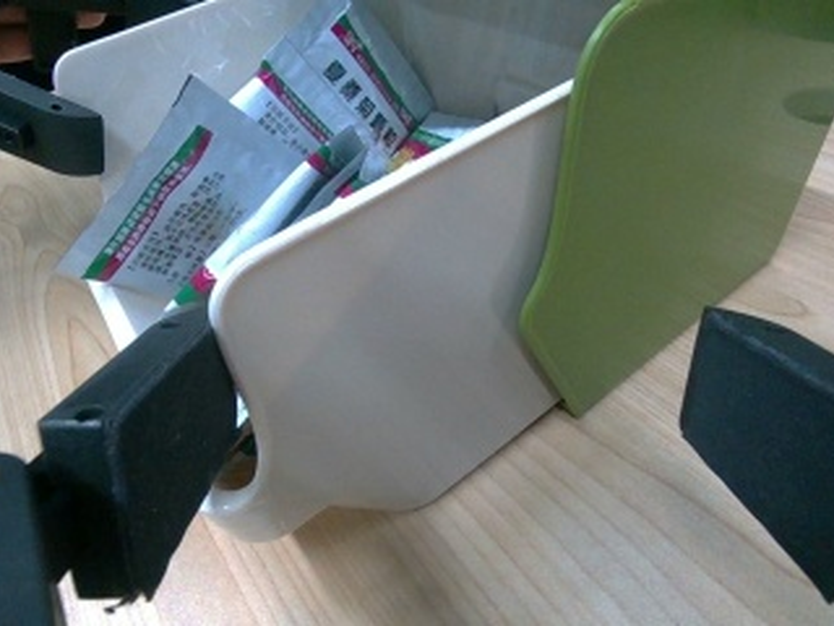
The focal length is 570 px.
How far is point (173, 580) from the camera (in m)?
0.165
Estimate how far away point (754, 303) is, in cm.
21.5
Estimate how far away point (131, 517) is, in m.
0.063
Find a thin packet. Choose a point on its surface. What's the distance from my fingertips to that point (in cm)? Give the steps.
Where the fingertips would meet: pixel (447, 345), depth ≈ 11.2 cm
Thin packet: pixel (209, 168), depth ≈ 17.8 cm
Ahead = object depth - fingertip depth = 17.8 - 11.2 = 6.6 cm
Right of the fingertips ≈ -7.0 cm
Down from the fingertips ≈ -5.2 cm
Straight-line distance = √(ahead² + right² + down²) = √(6.6² + (-7.0)² + (-5.2)²) = 10.9 cm
